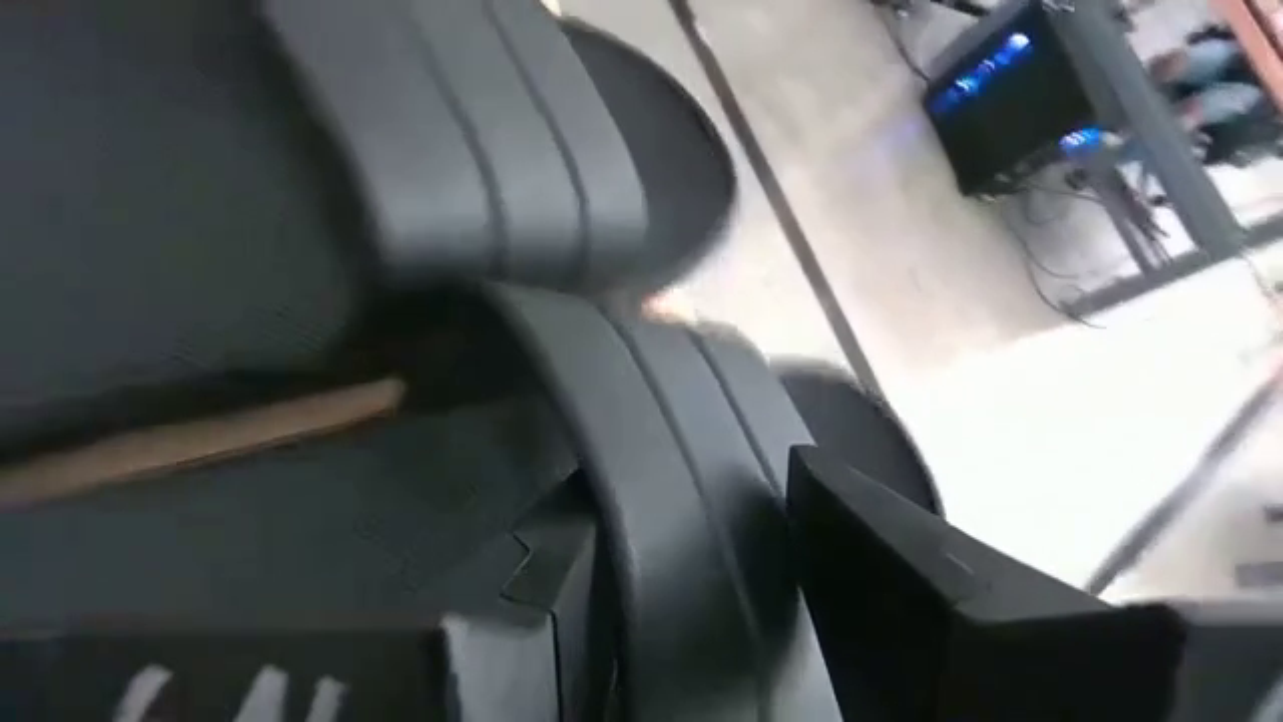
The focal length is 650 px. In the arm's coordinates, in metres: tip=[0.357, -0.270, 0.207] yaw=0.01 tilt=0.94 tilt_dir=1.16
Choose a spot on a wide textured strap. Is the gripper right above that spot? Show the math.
Wide textured strap: at (684, 422)
Spot straight below the gripper: (717, 473)
Offset right in the picture ~ -0.013 m
Offset up in the picture ~ 0.003 m
Picture right, in the arm's axes = (cos(yaw), sin(yaw)) = (cos(0.01), sin(0.01)) = (1.000, 0.010)
Picture up, in the arm's axes = (-sin(yaw), cos(yaw)) = (-0.010, 1.000)
Move = offset right * picture right + offset up * picture up = -0.013 * (1.000, 0.010) + 0.003 * (-0.010, 1.000) = (-0.013, 0.003) m
New position = tip + move = (0.357, -0.270) + (-0.013, 0.003) = (0.344, -0.267) m
Distance to move = sqrt((-0.013)**2 + 0.003**2) = 0.013 m
Lined up (within 0.02 m)? 0.013 < 0.02, so yes
